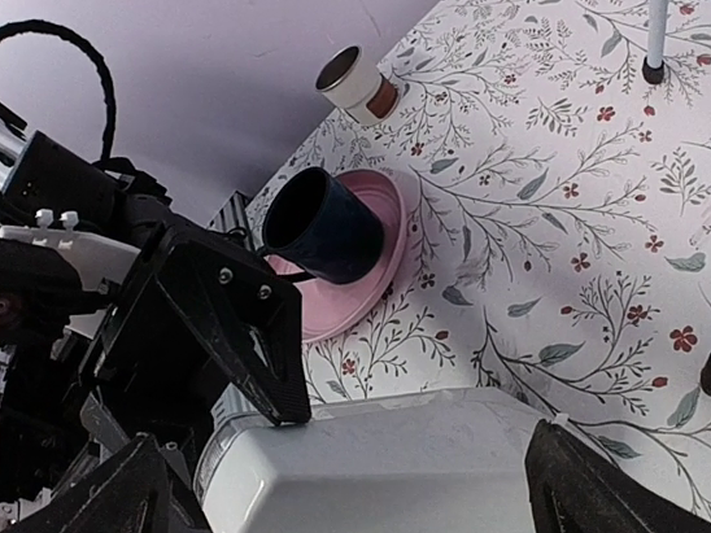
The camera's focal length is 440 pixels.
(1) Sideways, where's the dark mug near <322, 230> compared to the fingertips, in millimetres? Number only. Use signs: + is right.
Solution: -18
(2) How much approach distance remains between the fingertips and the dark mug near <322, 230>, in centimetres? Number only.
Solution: 27.5
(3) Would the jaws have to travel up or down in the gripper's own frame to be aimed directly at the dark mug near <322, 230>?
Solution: down
